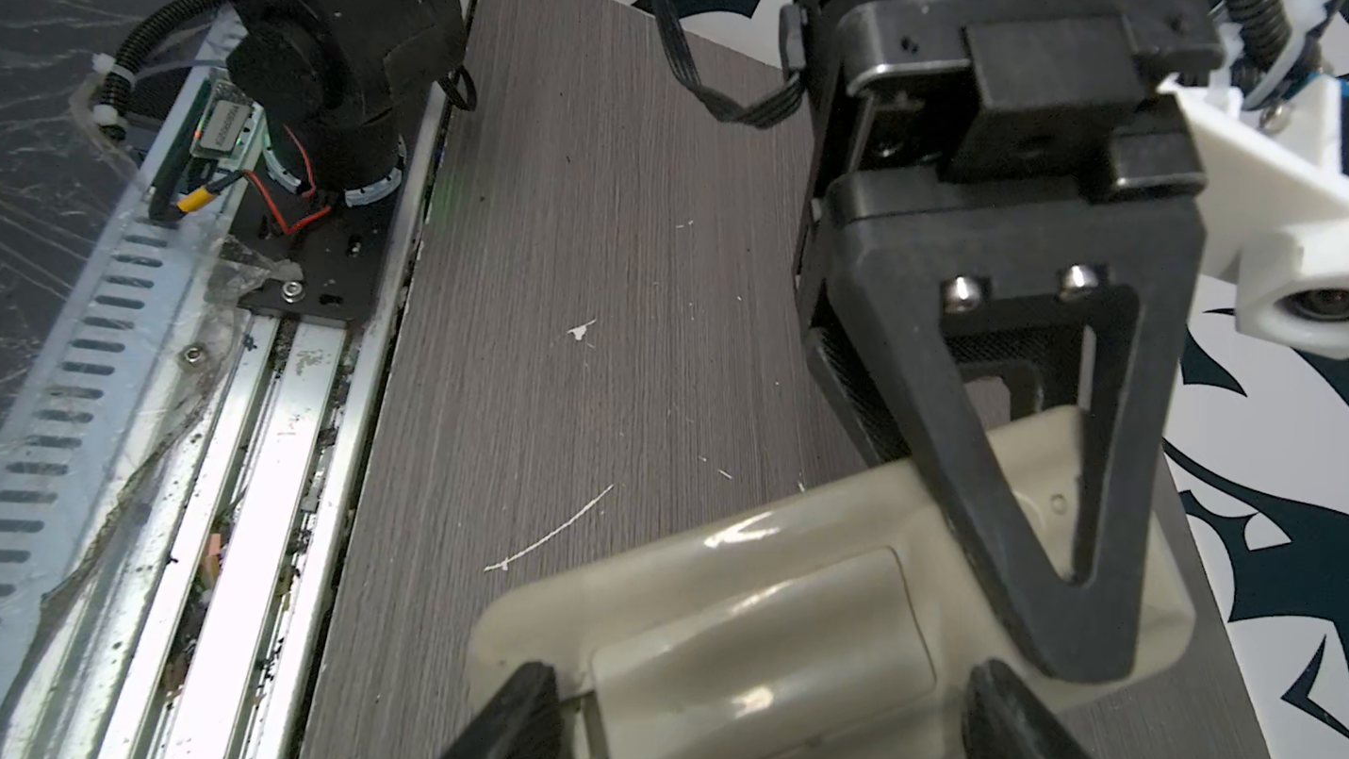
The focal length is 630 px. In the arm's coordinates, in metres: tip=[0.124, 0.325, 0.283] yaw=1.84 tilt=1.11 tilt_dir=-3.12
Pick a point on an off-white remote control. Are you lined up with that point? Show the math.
Off-white remote control: pixel (762, 641)
Spot straight below the gripper: (721, 702)
Gap right in the image ≈ 0.005 m
Gap up in the image ≈ 0.008 m
Image right, in the arm's axes = (cos(yaw), sin(yaw)) = (cos(1.84), sin(1.84)) = (-0.266, 0.964)
Image up, in the arm's axes = (-sin(yaw), cos(yaw)) = (-0.964, -0.266)
Move = gap right × image right + gap up × image up = 0.005 × (-0.266, 0.964) + 0.008 × (-0.964, -0.266) = (-0.009, 0.003) m
New position = tip + move = (0.124, 0.325) + (-0.009, 0.003) = (0.115, 0.328) m
Length of the move = √((-0.009)² + 0.003²) = 0.009 m
Lined up (within 0.02 m)? 0.009 < 0.02, so yes
